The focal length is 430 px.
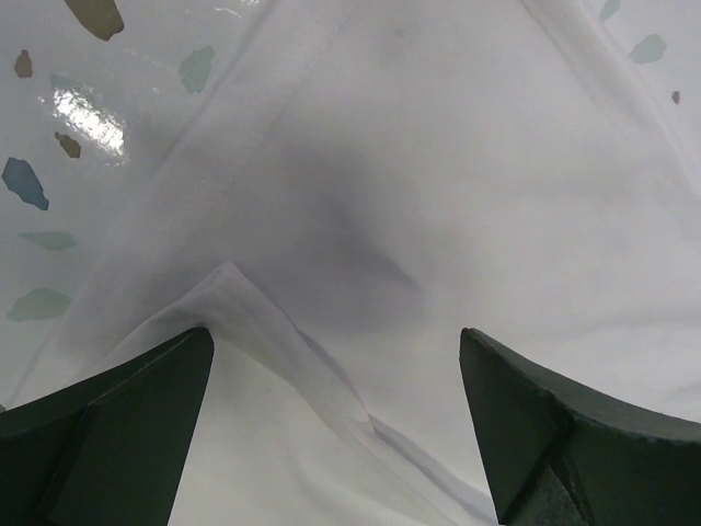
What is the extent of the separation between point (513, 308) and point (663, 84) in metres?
0.100

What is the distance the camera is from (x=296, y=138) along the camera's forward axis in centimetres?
13.5

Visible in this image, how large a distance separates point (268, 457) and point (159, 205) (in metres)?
0.118

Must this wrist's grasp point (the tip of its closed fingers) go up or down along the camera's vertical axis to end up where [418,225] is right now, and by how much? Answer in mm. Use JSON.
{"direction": "up", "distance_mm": 40}

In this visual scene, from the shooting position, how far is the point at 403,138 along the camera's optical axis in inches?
5.61

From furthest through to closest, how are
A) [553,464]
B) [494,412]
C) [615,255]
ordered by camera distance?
[615,255], [494,412], [553,464]

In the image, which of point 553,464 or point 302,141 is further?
point 302,141

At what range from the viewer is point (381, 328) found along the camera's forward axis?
6.75 inches

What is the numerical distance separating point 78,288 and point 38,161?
1.63 inches

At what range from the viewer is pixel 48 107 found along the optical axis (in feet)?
0.385

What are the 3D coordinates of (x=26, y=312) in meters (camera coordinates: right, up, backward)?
(-0.109, -0.015, -0.139)

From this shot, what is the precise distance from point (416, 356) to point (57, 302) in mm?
134

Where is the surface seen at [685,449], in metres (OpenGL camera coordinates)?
(0.037, -0.021, -0.048)

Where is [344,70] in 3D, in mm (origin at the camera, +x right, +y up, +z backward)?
(-4, 60, -130)

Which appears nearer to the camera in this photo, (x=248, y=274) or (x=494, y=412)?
(x=494, y=412)

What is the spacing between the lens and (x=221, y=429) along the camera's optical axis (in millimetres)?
175

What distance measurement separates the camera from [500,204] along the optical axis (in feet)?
0.526

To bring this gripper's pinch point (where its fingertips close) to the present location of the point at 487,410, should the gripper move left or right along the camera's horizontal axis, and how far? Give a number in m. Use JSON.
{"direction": "right", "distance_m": 0.044}

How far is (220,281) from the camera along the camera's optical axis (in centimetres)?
14.9

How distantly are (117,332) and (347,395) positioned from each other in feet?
0.302

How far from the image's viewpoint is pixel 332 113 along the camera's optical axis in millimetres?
134

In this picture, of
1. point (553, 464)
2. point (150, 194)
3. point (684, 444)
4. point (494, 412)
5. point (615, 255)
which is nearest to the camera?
point (684, 444)

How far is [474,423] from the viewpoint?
0.427ft

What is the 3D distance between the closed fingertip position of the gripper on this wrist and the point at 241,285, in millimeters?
38

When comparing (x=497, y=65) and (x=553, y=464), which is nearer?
(x=553, y=464)

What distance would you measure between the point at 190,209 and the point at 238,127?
0.100 feet

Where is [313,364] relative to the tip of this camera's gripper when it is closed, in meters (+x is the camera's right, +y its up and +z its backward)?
(-0.009, -0.015, -0.023)
